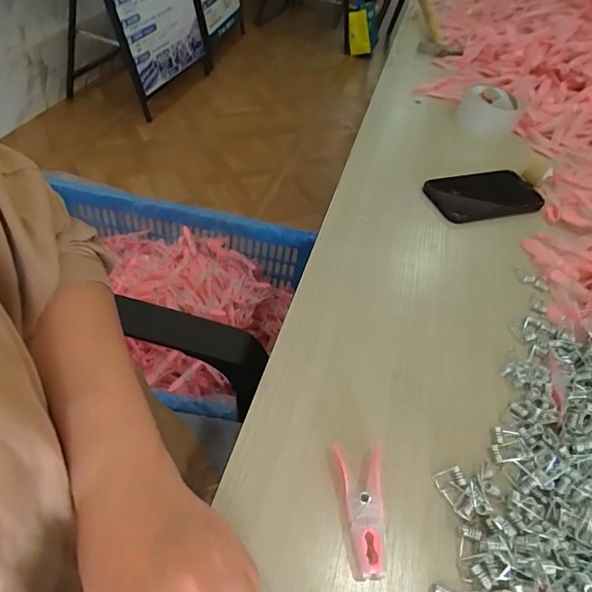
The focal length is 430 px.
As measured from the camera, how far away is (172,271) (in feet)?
2.788

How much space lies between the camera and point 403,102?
739 millimetres

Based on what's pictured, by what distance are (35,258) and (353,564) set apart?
0.867 ft

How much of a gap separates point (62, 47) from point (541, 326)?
78.17 inches

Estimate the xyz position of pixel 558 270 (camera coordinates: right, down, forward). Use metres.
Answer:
(0.279, -0.027, 0.461)

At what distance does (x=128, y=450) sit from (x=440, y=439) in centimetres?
22.1

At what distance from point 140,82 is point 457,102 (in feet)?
4.506

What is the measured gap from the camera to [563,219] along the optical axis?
1.800ft

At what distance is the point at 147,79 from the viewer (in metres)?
1.722

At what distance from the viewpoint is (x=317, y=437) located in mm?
308

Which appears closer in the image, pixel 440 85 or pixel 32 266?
pixel 32 266

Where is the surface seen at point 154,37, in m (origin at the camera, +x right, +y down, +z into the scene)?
(-0.566, -1.029, 1.730)

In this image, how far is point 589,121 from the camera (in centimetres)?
73.7

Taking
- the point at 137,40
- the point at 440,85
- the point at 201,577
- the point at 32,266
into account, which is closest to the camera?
the point at 201,577

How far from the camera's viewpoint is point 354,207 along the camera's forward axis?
515 millimetres

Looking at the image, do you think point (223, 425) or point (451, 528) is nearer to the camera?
point (451, 528)

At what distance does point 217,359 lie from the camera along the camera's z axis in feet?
1.603

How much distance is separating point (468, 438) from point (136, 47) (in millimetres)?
1834

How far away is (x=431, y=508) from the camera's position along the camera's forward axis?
29.5 cm

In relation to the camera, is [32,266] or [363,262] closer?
[32,266]

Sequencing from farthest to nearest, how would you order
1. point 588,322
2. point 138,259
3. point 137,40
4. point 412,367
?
point 137,40 → point 138,259 → point 588,322 → point 412,367

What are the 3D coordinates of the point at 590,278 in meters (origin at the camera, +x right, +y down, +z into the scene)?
(0.317, -0.019, 0.468)

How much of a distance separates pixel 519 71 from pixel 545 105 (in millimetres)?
132
